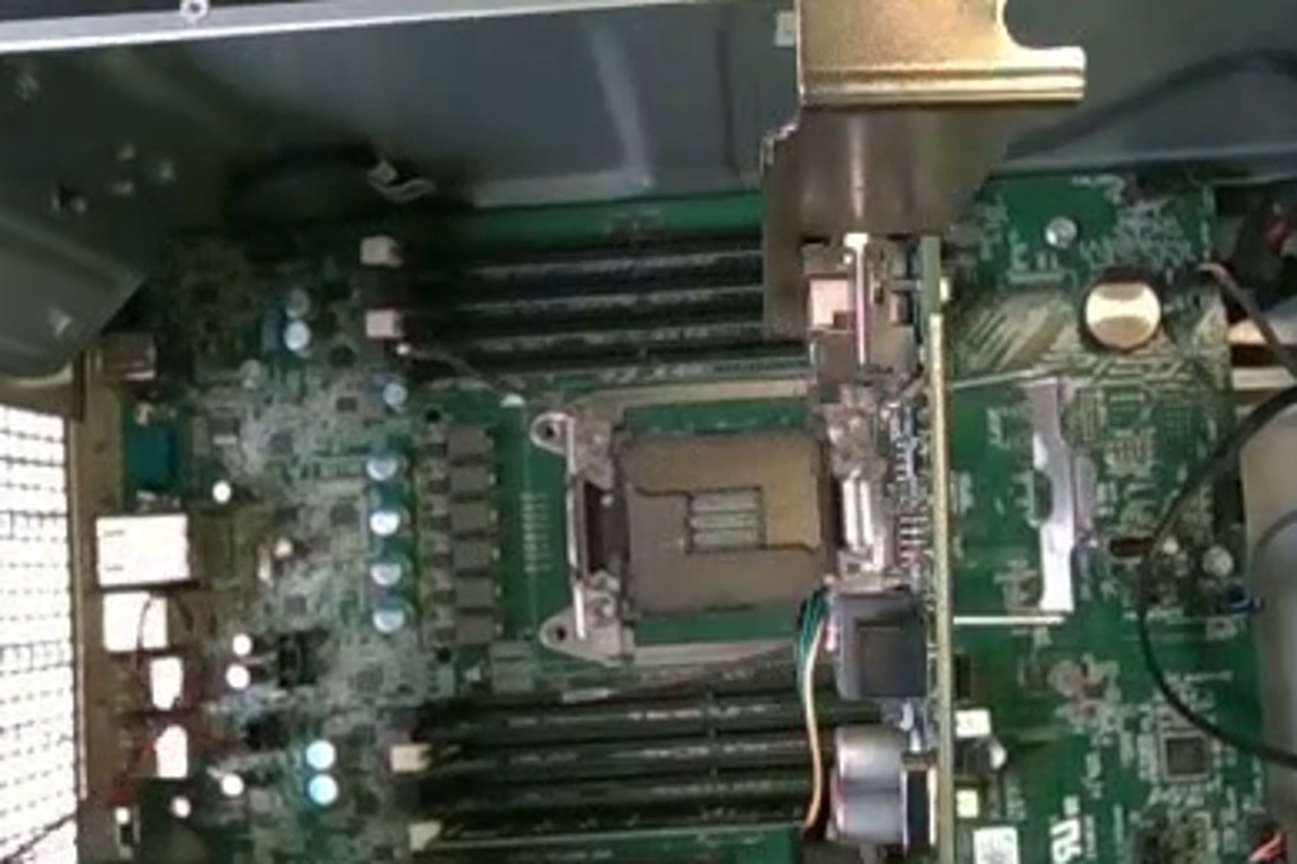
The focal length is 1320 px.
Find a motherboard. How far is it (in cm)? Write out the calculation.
Pixel: (468, 548)
Edges: (150, 702), (1253, 649)
Apparent span = √((1253 − 150)² + (702 − 649)²) = 1104 px
Physical span ≈ 29.7 cm
Distance from the camera = focal length × physical span / apparent span = 1320 × 29.7 / 1104 = 35.5 cm
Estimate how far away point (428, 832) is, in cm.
33.9
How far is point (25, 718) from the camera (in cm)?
30.4
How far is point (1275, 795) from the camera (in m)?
0.363
